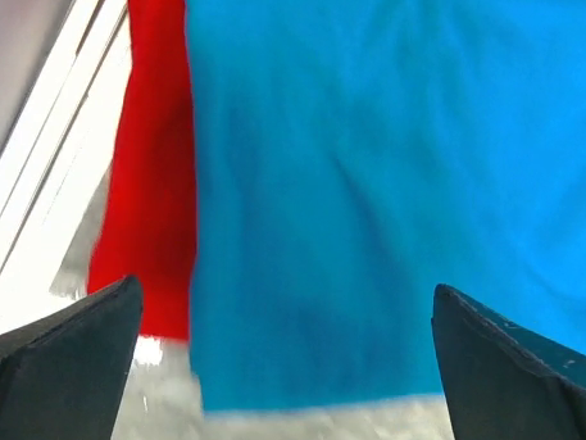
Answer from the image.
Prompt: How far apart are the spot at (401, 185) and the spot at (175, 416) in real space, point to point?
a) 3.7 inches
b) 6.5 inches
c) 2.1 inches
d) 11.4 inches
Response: b)

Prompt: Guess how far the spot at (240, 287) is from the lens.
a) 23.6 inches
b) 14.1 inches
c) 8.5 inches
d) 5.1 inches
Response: c)

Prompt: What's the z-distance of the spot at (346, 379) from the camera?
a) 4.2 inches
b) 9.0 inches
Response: b)

